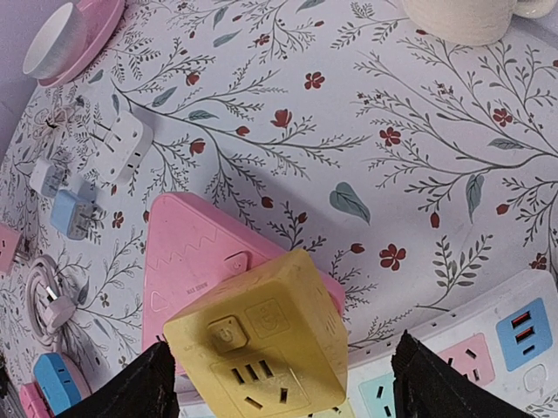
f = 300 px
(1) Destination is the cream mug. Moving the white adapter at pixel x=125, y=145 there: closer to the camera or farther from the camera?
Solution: closer
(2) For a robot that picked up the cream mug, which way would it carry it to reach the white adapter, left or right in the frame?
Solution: left
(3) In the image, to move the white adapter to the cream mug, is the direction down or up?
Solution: up
